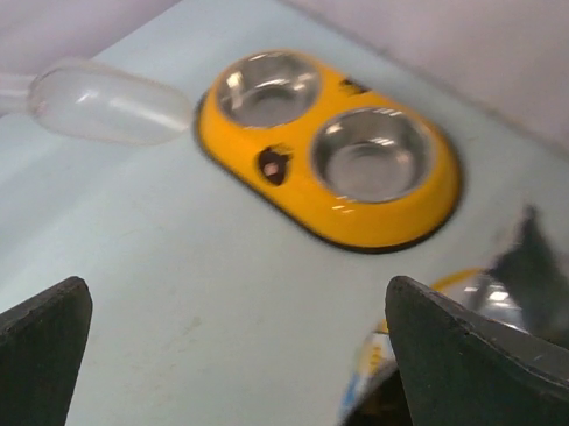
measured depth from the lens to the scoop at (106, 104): 36.2 cm
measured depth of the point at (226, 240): 59.3 cm
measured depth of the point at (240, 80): 70.0 cm
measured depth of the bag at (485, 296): 22.1 cm
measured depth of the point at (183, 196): 63.6 cm
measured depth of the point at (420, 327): 12.4 cm
